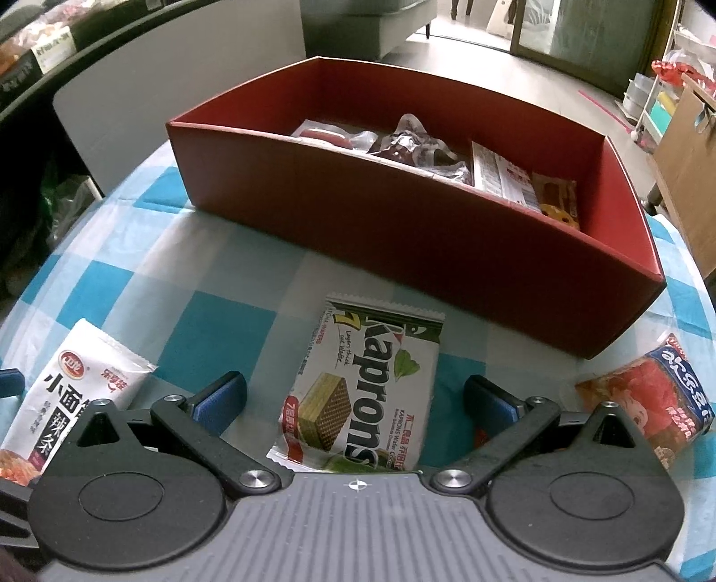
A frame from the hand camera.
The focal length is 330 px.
**How much distance separates the camera from pixel (584, 76) in millimeters?**
Approximately 1084 millimetres

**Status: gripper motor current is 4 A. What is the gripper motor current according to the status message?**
The gripper motor current is 4 A.

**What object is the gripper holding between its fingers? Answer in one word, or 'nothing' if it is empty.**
Nothing

**I need to know: is pixel (152, 333) nearer the camera than the wafer packet seen at (367, 389) is? Reply YES or NO.**
NO

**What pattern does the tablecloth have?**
Blue and white checks

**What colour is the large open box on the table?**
Dark red

**So how far away from us is pixel (83, 372) in this picture in millimeters?**
Approximately 131 millimetres

**nearer the camera? pixel (78, 401) or pixel (534, 111)**
Pixel (78, 401)

